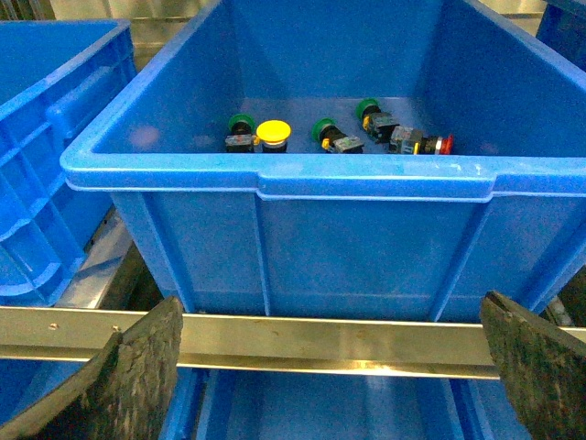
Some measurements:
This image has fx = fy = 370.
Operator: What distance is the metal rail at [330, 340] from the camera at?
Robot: 28.8 centimetres
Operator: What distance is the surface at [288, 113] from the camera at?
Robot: 58.8 centimetres
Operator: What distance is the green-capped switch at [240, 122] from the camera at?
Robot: 51.0 centimetres
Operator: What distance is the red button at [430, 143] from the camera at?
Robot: 45.2 centimetres
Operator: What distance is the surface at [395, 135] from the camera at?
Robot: 49.4 centimetres
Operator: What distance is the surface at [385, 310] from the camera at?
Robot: 28.8 centimetres
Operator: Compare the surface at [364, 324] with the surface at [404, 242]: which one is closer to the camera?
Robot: the surface at [404, 242]
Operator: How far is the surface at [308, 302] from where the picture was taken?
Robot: 28.6 centimetres
